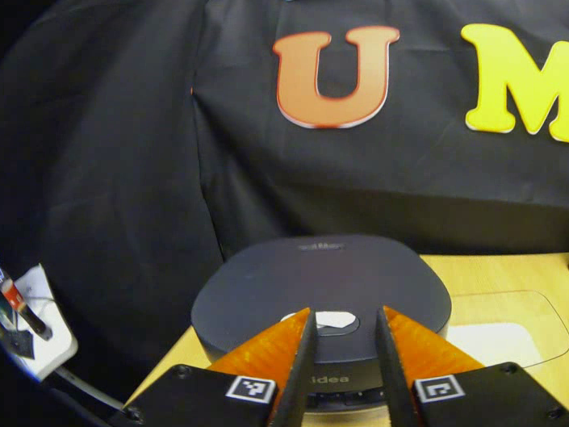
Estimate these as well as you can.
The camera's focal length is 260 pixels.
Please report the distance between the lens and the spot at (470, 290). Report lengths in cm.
Approximately 39.6 cm.
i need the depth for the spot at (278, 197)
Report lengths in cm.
Approximately 70.7 cm.
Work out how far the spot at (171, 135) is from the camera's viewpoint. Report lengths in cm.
Approximately 68.5 cm.
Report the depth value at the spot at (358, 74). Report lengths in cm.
Approximately 47.6 cm.
